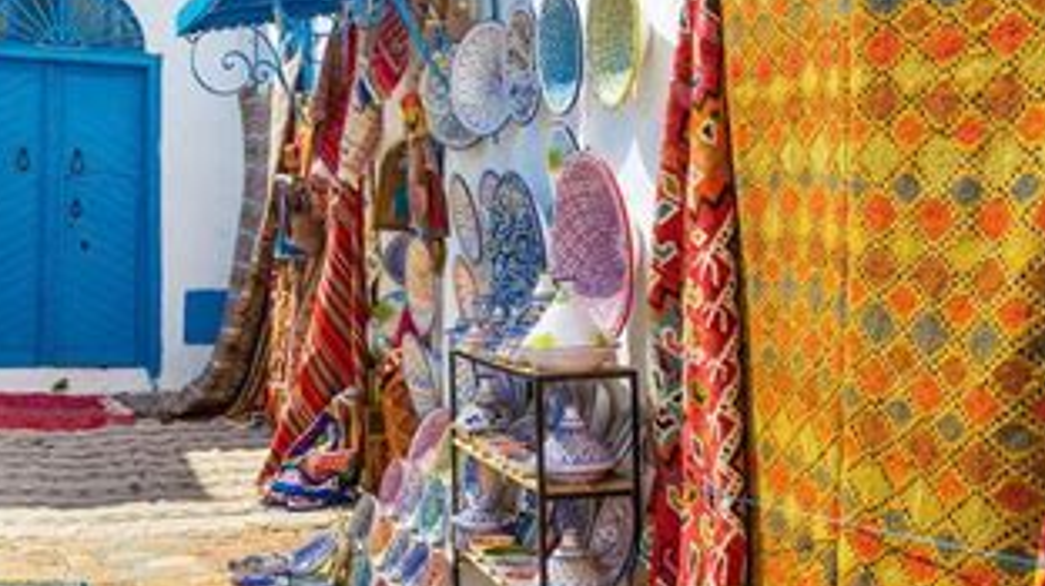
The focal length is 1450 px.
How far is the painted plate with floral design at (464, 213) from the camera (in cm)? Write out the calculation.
Endpoints: (455, 174), (473, 263)
True span ~ 27.5 cm
Span in the image = sqrt((473 - 455)**2 + (263 - 174)**2) = 91 px
Distance = focal length * true span / span in the image = 1450 * 27.5 / 91 = 438.2 cm
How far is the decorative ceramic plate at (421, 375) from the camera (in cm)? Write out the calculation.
Endpoints: (409, 332), (432, 410)
True span ~ 27.4 cm
Span in the image = sqrt((432 - 409)**2 + (410 - 332)**2) = 81 px
Distance = focal length * true span / span in the image = 1450 * 27.4 / 81 = 490.5 cm
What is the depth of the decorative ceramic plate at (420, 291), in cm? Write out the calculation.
Endpoints: (422, 238), (422, 335)
True span ~ 32.6 cm
Span in the image = 335 - 238 = 97 px
Distance = focal length * true span / span in the image = 1450 * 32.6 / 97 = 487.3 cm
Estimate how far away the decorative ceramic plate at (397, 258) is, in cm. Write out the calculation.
Endpoints: (403, 232), (396, 283)
True span ~ 18.5 cm
Span in the image = sqrt((403 - 396)**2 + (283 - 232)**2) = 51 px
Distance = focal length * true span / span in the image = 1450 * 18.5 / 51 = 526.0 cm
